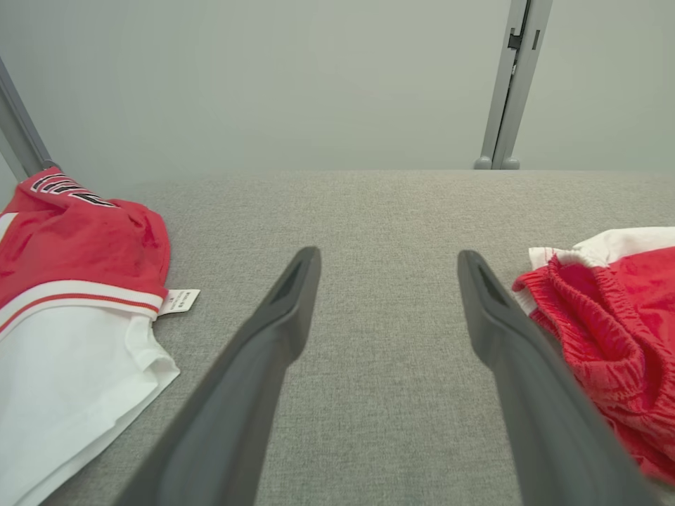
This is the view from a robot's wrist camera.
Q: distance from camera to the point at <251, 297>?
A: Approx. 258 millimetres.
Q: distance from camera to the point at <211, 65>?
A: Approx. 672 millimetres.
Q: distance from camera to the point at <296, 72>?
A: Approx. 671 millimetres.
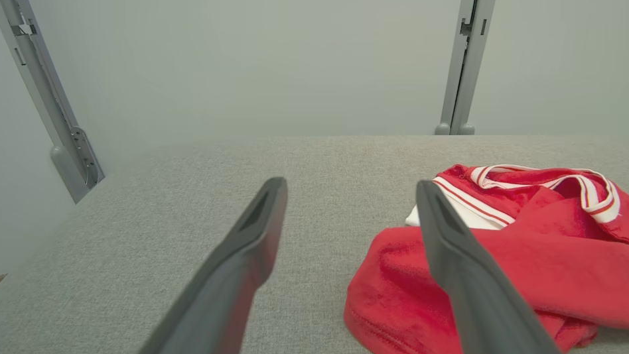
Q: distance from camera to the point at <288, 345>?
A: Approx. 230 millimetres.
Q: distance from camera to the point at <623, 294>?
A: Approx. 207 millimetres.
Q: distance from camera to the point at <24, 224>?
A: Approx. 686 millimetres.
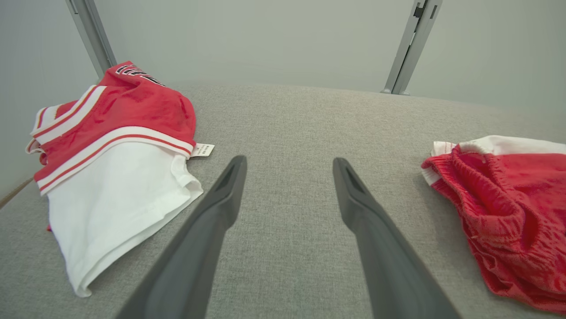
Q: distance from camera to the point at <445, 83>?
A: Approx. 717 millimetres.
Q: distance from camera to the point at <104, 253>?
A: Approx. 140 millimetres.
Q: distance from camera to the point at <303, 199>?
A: Approx. 202 millimetres.
